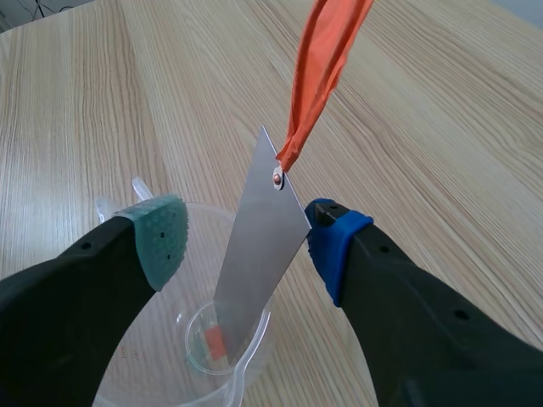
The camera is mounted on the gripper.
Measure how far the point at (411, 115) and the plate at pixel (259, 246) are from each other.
234 millimetres
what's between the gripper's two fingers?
a flat grey piece with an orange strap
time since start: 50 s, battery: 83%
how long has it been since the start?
50 s
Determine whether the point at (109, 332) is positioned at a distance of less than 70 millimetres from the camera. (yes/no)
no
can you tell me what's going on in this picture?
a black gripper with teal and blue fingertips is open around a flat grey piece on an orange strap, with a clear plastic container below it on a wood-grain surface.
